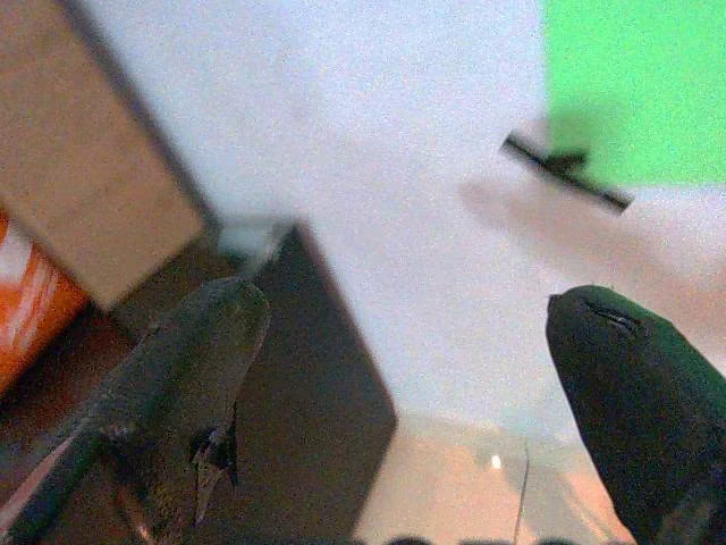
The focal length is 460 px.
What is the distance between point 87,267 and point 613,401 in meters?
0.60

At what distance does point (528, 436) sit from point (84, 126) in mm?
797

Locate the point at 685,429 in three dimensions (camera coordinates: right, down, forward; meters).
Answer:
(0.043, 0.020, 0.062)

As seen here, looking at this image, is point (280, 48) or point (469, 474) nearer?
point (280, 48)

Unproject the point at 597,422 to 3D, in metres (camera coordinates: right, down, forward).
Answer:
(0.041, 0.026, 0.081)

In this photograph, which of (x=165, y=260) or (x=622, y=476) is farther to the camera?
(x=165, y=260)

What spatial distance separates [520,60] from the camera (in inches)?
14.73

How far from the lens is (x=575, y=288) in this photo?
0.301 ft

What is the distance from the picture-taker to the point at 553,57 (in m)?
0.36

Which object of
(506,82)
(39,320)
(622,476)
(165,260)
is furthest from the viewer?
(165,260)

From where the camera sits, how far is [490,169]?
453 millimetres

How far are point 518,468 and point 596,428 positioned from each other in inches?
32.62

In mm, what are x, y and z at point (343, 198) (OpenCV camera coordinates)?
(-27, -97, 567)

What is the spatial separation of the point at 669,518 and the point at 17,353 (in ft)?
2.02

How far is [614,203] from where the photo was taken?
423 mm

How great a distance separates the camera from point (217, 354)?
75 millimetres

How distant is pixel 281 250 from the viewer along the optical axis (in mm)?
578

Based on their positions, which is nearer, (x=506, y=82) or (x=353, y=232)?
(x=506, y=82)

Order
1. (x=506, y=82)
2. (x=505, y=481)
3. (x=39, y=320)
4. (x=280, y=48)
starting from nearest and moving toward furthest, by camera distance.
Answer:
(x=506, y=82) → (x=280, y=48) → (x=39, y=320) → (x=505, y=481)

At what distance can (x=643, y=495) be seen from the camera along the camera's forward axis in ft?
0.23

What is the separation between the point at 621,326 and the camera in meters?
0.08

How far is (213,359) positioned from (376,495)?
0.87 meters

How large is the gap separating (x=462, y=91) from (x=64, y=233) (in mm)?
454
